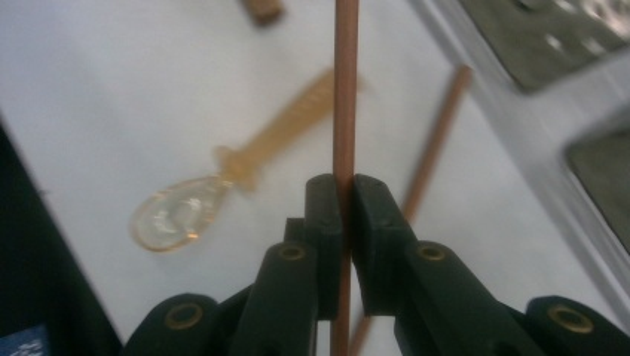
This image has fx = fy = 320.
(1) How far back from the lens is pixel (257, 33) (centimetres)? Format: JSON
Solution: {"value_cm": 17.3}
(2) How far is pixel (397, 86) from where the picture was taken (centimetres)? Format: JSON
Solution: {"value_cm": 17.4}
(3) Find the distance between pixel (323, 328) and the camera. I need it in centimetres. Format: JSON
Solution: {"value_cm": 16.2}
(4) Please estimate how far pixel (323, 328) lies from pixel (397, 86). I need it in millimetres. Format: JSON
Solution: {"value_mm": 132}
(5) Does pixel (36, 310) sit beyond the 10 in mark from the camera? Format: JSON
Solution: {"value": false}
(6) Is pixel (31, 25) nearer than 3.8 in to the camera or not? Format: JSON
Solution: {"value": false}
